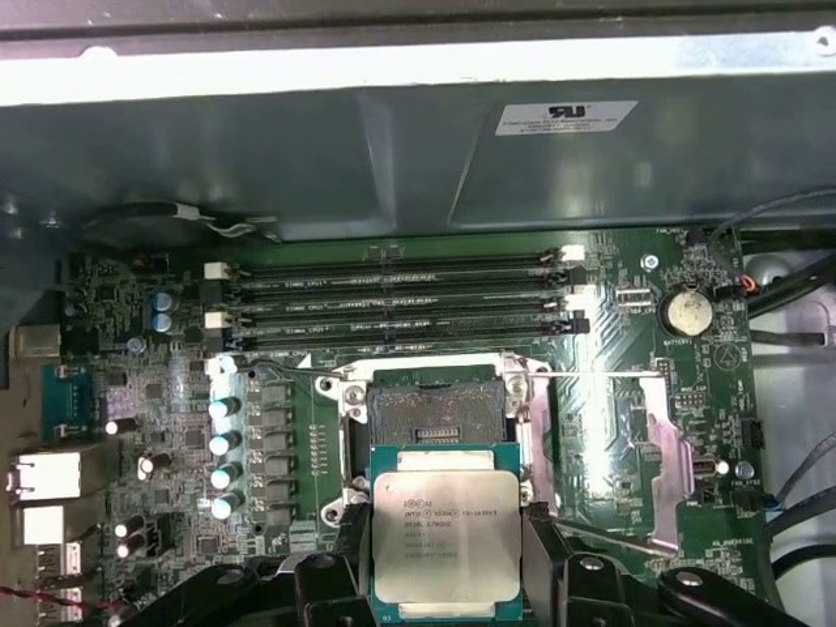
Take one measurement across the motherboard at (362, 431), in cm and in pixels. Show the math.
Real size ≈ 30.6 cm
Edges: (45, 444), (756, 415)
Size in pixels = √((756 − 45)² + (444 − 415)²) = 712 px
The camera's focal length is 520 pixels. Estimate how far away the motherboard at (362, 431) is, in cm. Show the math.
Distance from the camera = focal length × real size ÷ size in pixels = 520 × 30.6 ÷ 712 = 22.3 cm
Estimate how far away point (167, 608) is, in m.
0.093
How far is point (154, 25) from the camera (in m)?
0.079
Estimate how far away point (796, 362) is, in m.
0.247
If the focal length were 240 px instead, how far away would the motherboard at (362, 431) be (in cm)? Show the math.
Distance from the camera = focal length × real size ÷ size in pixels = 240 × 30.6 ÷ 712 = 10.3 cm
